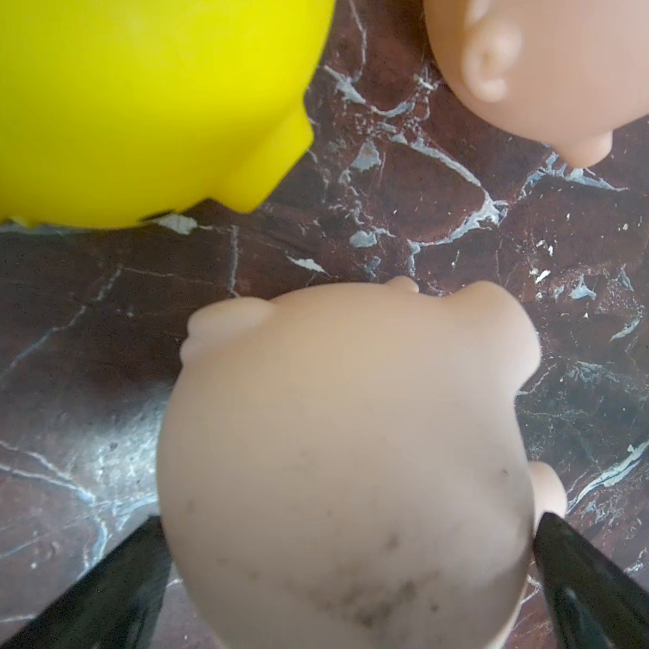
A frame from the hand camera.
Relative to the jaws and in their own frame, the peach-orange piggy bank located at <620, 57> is 7.4 centimetres right, 10.4 centimetres up and 5.7 centimetres forward.
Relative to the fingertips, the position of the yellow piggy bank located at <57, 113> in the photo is higher.
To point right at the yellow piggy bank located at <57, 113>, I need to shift 3.9 centimetres left and 9.0 centimetres up.
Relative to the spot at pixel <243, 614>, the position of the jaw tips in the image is higher.
